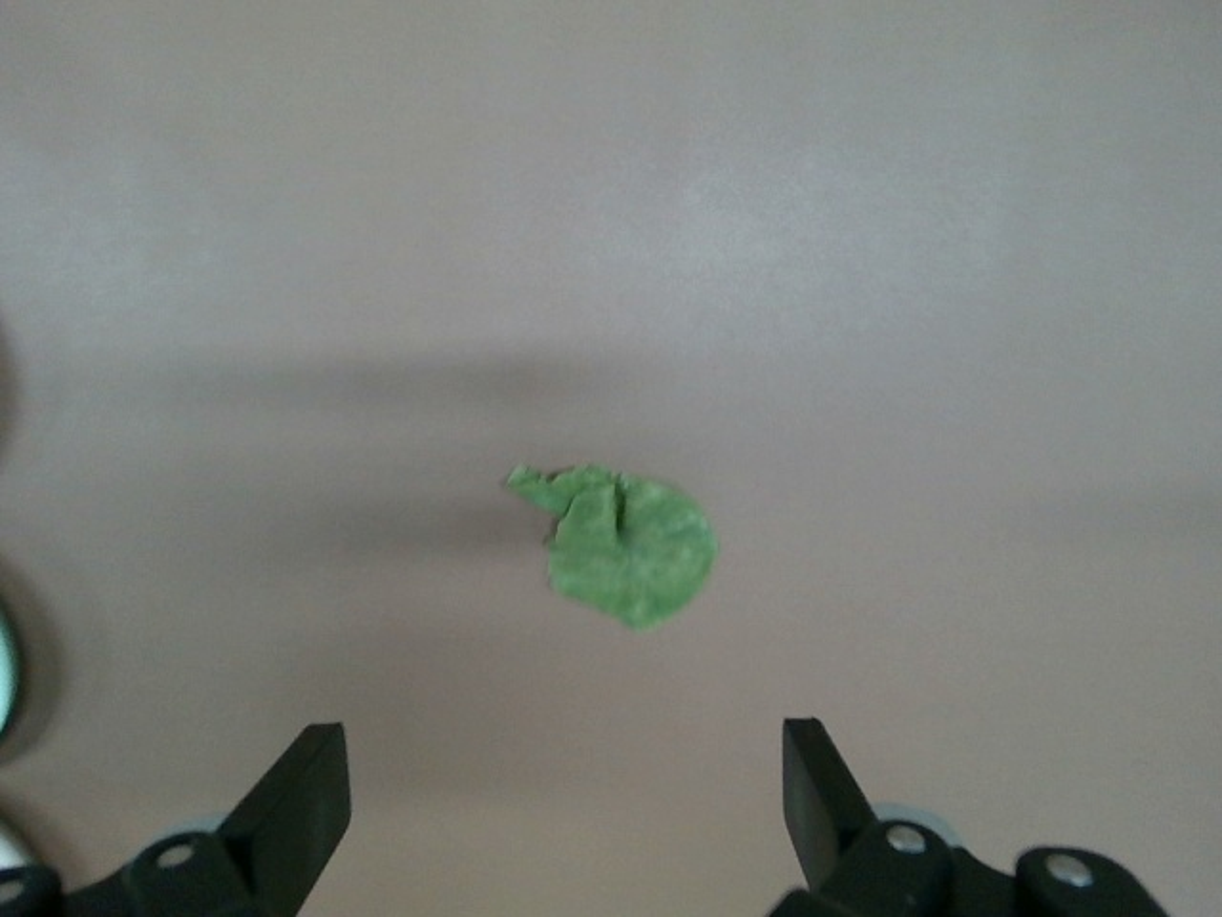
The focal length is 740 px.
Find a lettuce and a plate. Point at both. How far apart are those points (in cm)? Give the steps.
Lettuce: at (623, 547), depth ≈ 49.4 cm
Plate: at (10, 669), depth ≈ 51.0 cm
Offset across the image ≈ 43.6 cm
Depth offset = 51.0 − 49.4 = 1.6 cm
Distance = √(offset across the image² + depth offset²) = √(43.6² + 1.6²) = 43.6 cm
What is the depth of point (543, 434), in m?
0.482
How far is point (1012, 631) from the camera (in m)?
0.499
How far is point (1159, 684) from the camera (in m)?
0.504
